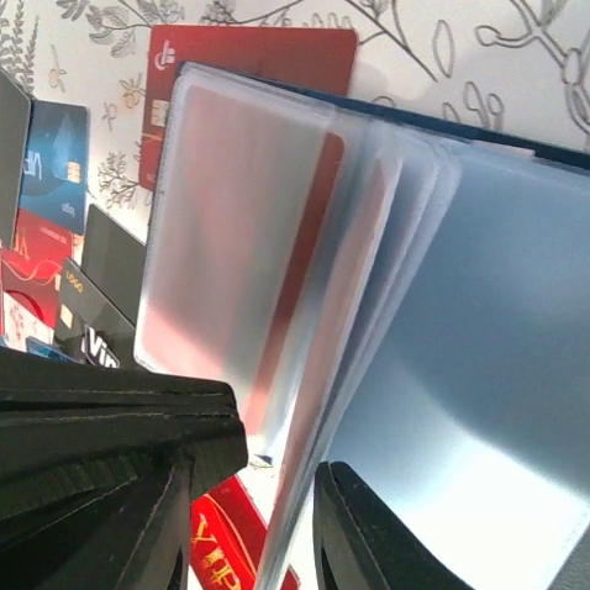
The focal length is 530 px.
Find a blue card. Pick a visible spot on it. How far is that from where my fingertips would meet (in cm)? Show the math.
Where the fingertips would meet: at (258, 489), depth: about 9.5 cm
Blue card: at (58, 130), depth: about 23.3 cm
Ahead = object depth - fingertip depth = 23.3 - 9.5 = 13.8 cm
Right of the fingertips: about -8.6 cm
Down from the fingertips: about -10.9 cm
Total distance = sqrt(ahead^2 + right^2 + down^2) = sqrt(13.8^2 + (-8.6)^2 + (-10.9)^2) = 19.6 cm
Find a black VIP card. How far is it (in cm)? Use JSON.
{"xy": [8, 104], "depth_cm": 26.8}
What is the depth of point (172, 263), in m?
0.161
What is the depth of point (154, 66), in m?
0.178
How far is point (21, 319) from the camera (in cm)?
29.6
